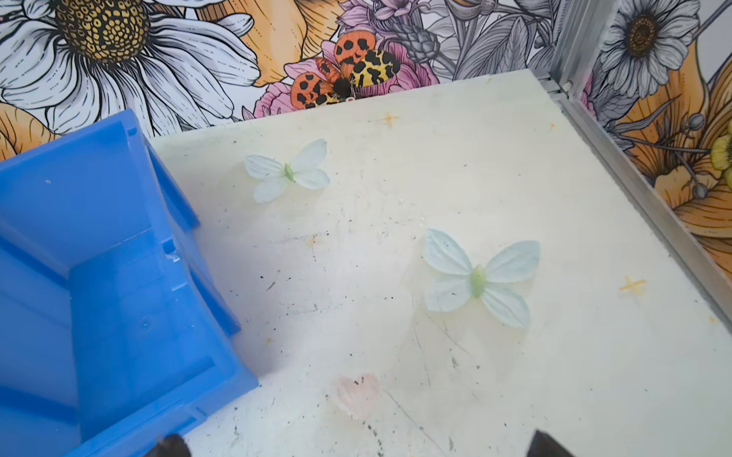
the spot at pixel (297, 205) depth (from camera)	38 cm.
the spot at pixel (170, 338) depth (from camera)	29 cm.
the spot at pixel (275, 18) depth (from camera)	42 cm.
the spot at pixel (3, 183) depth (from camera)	27 cm.
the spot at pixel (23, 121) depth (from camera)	45 cm.
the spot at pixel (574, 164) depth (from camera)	38 cm.
